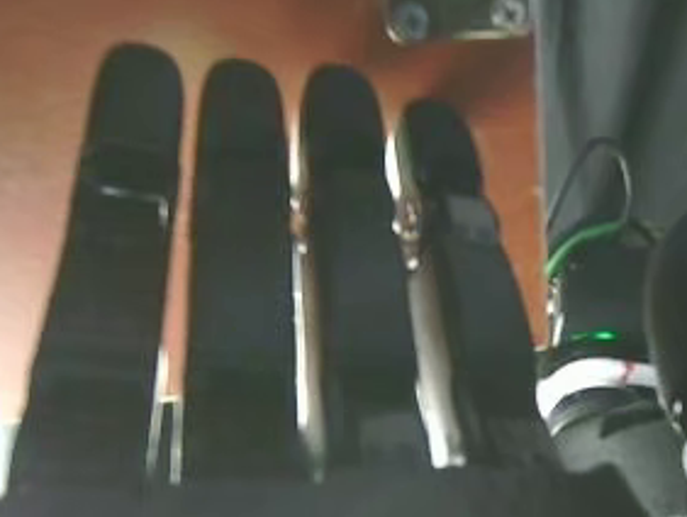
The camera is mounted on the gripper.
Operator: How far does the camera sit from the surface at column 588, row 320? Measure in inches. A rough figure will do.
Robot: 14 in
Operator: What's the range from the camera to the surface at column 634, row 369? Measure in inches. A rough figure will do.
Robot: 12 in
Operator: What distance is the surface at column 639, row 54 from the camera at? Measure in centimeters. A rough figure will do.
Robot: 78 cm
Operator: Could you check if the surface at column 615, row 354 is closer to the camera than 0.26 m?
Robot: no
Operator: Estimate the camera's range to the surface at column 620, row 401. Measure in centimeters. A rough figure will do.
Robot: 30 cm
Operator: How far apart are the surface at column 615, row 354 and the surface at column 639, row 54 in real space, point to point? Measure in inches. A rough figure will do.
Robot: 22 in
